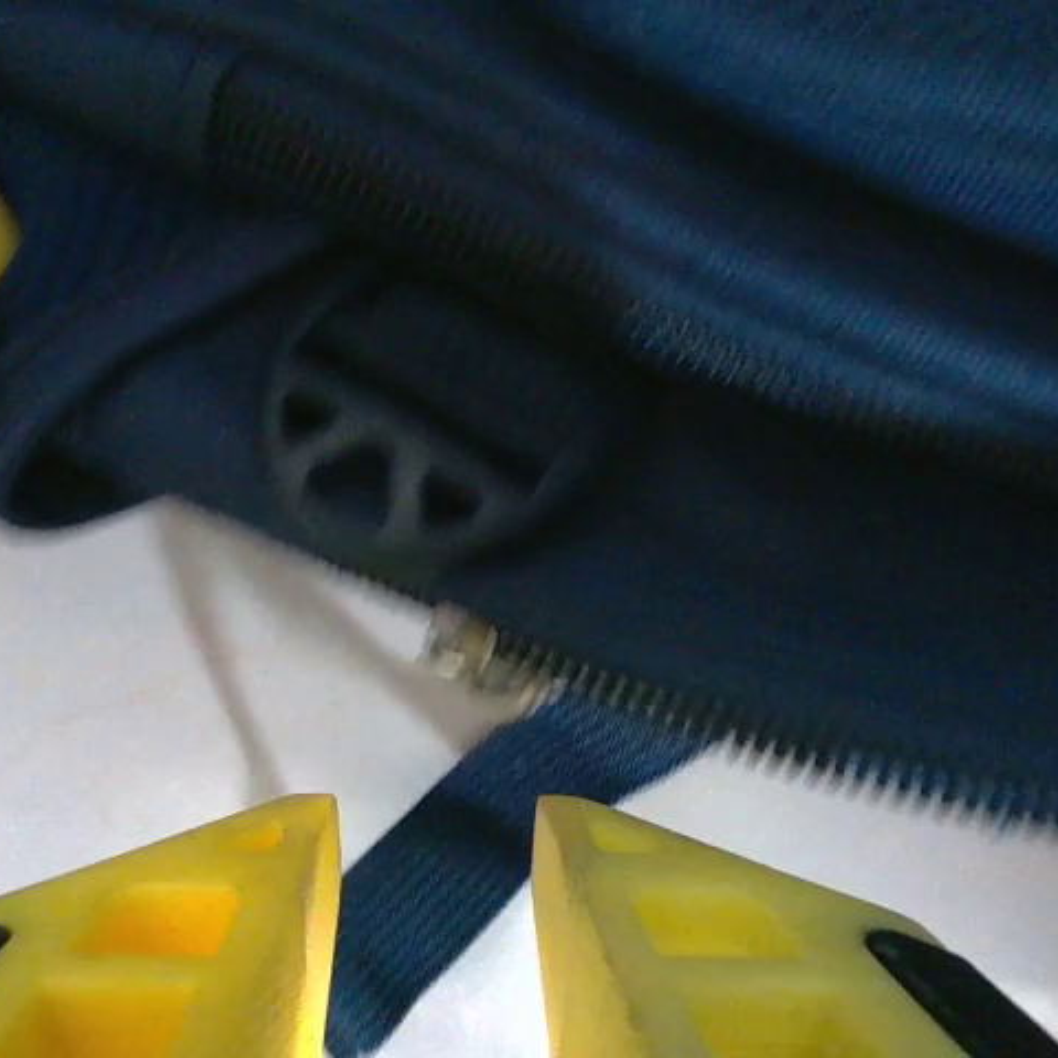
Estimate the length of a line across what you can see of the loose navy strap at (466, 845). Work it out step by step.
True span ≈ 2.3 cm
Opposite edges: (422, 798), (512, 895)
Span in the image = sqrt((512 - 422)^2 + (895 - 798)^2) = 132 px
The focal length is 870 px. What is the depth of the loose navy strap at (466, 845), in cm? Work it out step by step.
Distance from the camera = focal length * true span / span in the image = 870 * 2.3 / 132 = 15.2 cm
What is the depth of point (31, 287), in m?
0.089
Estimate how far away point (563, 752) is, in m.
0.160
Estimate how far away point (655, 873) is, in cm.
7.3
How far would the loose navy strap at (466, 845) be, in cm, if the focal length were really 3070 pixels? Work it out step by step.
Distance from the camera = focal length * true span / span in the image = 3070 * 2.3 / 132 = 53.5 cm
